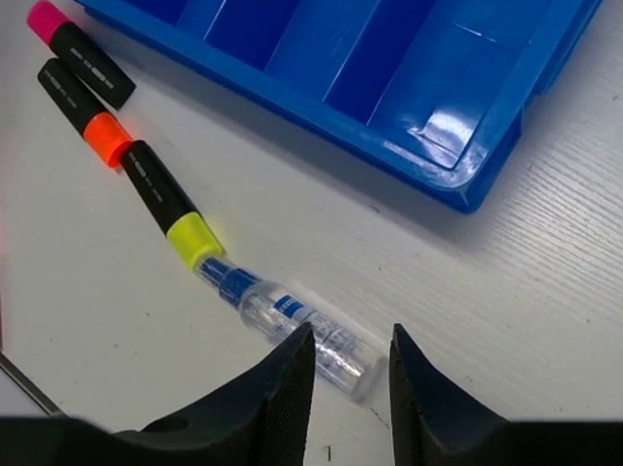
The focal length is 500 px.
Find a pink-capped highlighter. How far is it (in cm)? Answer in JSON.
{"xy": [79, 52], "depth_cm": 35.8}
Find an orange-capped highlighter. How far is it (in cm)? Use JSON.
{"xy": [87, 113], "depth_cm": 35.3}
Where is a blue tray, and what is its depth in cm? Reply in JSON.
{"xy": [415, 65], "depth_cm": 29.7}
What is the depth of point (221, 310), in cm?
33.0
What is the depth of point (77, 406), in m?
0.362
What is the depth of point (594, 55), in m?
0.273
